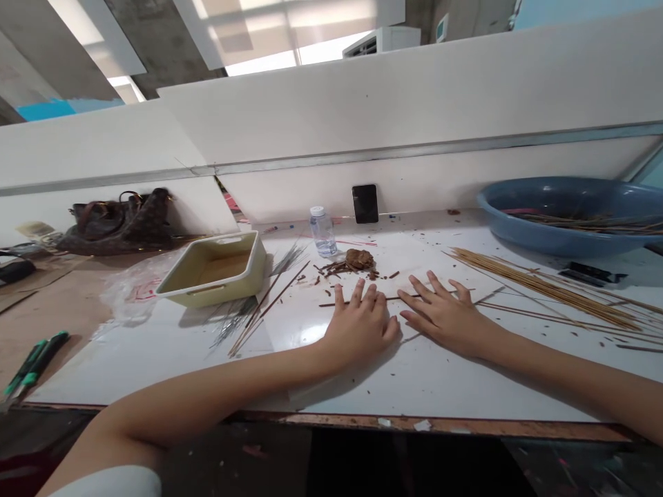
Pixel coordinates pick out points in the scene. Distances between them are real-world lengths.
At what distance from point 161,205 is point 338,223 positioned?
1.999ft

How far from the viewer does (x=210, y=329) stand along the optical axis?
1.461 ft

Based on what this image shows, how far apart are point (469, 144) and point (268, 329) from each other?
2.463 ft

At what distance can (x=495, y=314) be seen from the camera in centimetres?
37.4

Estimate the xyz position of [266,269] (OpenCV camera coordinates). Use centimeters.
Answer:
(-17.6, 7.6, 59.4)

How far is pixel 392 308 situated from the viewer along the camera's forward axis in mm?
409

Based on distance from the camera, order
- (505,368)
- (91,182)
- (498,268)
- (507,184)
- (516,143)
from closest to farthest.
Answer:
(505,368)
(498,268)
(516,143)
(507,184)
(91,182)

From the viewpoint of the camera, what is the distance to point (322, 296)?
46.4cm

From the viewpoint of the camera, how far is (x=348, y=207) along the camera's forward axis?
0.79 m

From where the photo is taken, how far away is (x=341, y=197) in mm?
740

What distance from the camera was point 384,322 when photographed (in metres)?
0.35

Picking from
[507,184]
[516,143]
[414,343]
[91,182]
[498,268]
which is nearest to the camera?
[414,343]

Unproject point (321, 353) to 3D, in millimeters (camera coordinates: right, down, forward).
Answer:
(-13, 200, 308)

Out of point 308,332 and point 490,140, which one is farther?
point 490,140

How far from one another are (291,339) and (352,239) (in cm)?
39.8

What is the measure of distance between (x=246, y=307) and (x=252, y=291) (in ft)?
0.15

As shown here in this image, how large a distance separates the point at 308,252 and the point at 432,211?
485mm

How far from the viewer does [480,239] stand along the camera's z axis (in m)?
0.57

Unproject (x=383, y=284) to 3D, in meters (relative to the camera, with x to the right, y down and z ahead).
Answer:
(0.114, 0.105, 0.467)

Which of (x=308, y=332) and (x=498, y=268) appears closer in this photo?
(x=308, y=332)

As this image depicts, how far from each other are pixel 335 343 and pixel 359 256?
262 millimetres

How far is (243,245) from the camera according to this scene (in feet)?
2.04

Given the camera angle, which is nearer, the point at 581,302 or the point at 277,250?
the point at 581,302
